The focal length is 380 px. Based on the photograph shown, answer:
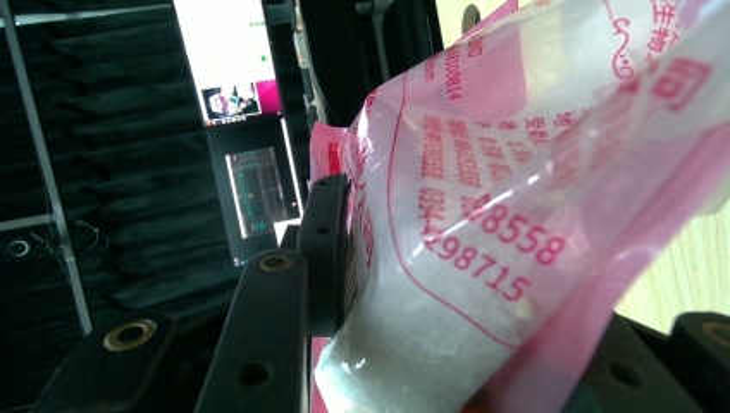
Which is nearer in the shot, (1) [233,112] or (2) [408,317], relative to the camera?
(2) [408,317]

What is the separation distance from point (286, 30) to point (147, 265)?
6.527 feet

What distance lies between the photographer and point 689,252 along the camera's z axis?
0.252 metres

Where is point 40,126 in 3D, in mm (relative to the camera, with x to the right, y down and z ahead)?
(-2328, -577, 2659)

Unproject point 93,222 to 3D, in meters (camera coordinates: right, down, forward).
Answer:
(-2.001, 0.118, 2.735)

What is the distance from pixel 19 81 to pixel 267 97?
6.355 feet

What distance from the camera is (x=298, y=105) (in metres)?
2.191

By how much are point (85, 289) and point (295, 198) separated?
1.896m

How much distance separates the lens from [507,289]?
0.062m

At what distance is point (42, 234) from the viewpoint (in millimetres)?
2733

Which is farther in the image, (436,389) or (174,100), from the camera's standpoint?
(174,100)

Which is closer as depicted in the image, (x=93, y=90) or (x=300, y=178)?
(x=300, y=178)

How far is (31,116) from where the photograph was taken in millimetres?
2641

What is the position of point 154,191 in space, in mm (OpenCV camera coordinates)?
(-1560, -111, 2751)

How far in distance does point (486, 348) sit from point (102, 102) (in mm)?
3336

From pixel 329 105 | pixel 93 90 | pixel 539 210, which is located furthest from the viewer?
pixel 93 90

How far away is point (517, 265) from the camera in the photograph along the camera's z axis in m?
0.062

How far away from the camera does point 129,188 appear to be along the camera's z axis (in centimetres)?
273.6

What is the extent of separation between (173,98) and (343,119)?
1.955m

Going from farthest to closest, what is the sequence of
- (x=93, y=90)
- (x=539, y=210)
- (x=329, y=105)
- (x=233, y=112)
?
(x=93, y=90)
(x=233, y=112)
(x=329, y=105)
(x=539, y=210)

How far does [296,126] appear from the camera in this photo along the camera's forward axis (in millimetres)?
2198

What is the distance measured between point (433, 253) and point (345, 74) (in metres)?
1.351

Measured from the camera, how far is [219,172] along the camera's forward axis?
86.54 inches
